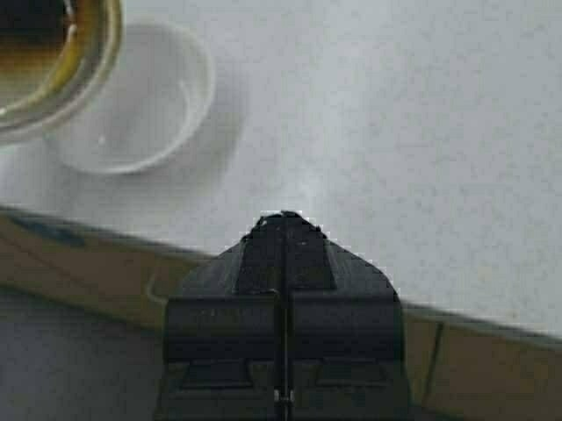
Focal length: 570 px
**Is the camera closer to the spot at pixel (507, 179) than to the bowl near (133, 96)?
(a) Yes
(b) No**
a

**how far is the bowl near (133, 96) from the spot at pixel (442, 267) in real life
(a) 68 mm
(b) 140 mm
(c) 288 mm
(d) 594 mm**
c

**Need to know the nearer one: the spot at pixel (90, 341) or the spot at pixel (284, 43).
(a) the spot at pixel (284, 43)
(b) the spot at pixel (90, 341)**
a

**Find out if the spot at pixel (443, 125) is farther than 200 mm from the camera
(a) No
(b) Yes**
b

